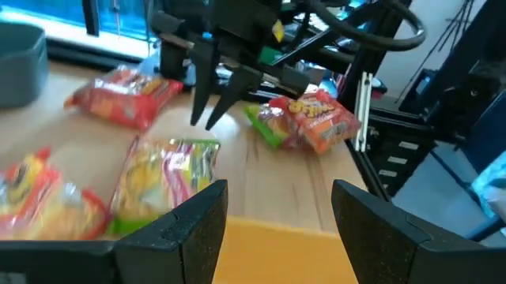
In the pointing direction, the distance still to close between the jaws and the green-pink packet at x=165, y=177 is 5 inches.
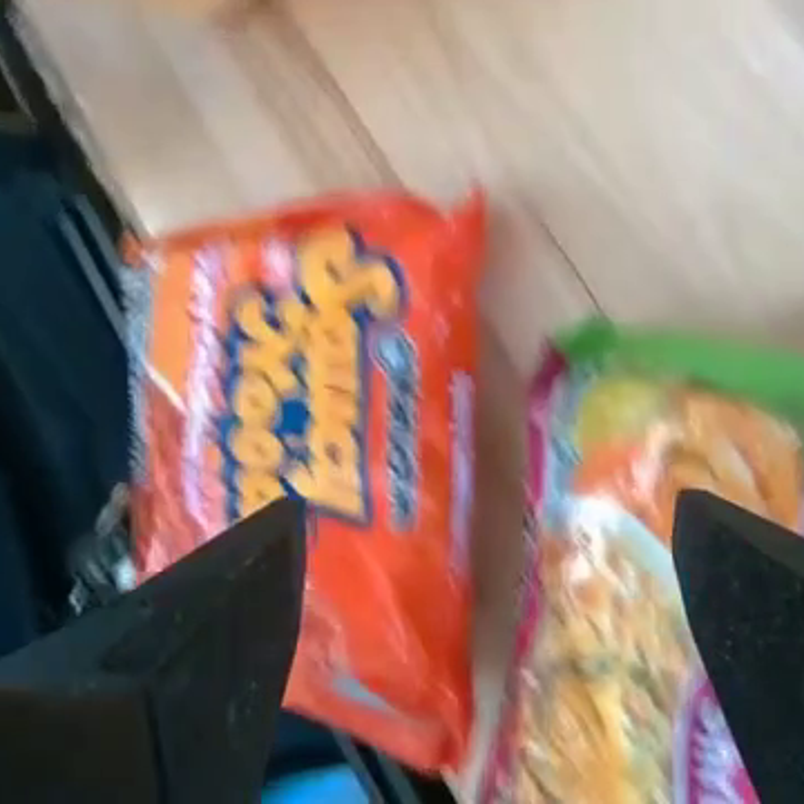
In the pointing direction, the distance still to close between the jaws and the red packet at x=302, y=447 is 3 inches.
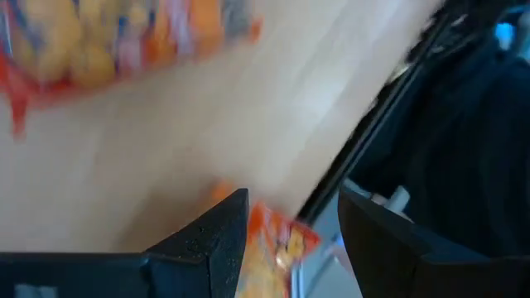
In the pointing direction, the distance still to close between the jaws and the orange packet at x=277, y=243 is 3 inches.
